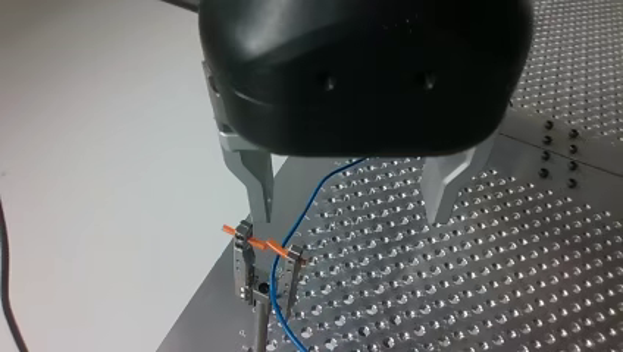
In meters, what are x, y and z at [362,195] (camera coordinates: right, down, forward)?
(0.045, 0.006, 0.437)

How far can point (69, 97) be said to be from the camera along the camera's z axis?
0.50 m

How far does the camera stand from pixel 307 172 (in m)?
0.45

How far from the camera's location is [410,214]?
0.43m

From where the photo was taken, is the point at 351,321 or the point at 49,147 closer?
the point at 351,321

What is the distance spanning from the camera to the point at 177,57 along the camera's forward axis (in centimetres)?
57.6

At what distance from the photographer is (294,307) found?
353 mm

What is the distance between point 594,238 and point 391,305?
22.8 centimetres

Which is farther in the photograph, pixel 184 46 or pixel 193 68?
pixel 184 46

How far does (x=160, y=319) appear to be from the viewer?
33.8 centimetres

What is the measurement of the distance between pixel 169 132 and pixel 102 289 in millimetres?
187

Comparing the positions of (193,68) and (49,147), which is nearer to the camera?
(49,147)

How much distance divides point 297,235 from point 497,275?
0.18 m

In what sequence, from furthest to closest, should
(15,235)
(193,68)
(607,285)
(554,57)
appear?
1. (554,57)
2. (193,68)
3. (607,285)
4. (15,235)

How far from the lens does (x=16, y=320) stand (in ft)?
1.07

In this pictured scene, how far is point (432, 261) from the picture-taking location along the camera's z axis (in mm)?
397

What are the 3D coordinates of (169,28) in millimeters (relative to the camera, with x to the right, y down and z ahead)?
(-207, -228, 631)

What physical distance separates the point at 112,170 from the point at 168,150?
5.7 centimetres

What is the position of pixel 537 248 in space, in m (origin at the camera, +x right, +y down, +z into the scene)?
(0.207, 0.055, 0.420)

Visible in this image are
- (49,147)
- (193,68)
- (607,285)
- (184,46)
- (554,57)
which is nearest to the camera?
(607,285)

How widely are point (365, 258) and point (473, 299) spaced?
9.6 centimetres

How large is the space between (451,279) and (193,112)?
325 millimetres

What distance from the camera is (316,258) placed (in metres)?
0.39
